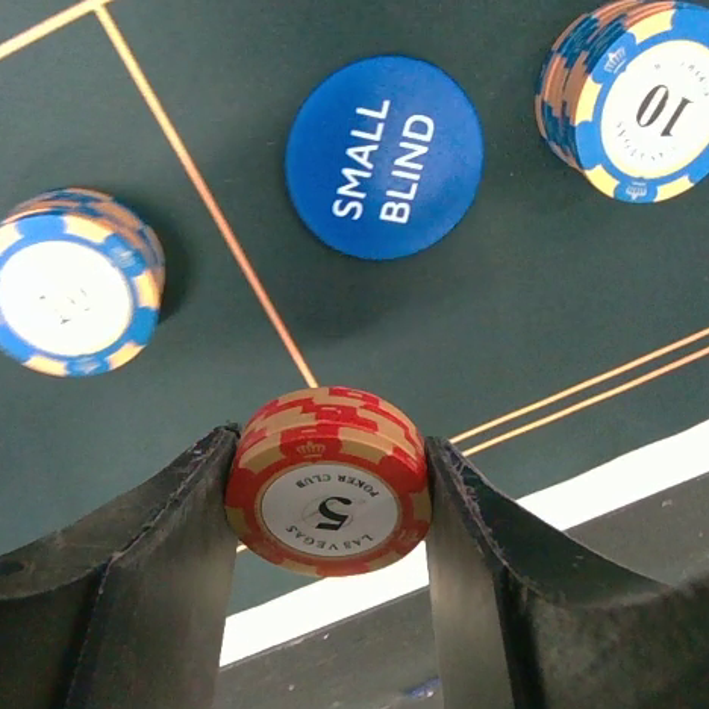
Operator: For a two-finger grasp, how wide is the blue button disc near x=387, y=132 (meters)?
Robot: 0.048 m
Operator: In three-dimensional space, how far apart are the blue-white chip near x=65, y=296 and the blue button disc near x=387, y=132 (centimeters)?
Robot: 8.3 cm
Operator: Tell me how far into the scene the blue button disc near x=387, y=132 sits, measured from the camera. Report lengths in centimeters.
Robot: 15.6 cm
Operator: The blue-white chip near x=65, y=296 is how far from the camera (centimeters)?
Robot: 14.6 cm
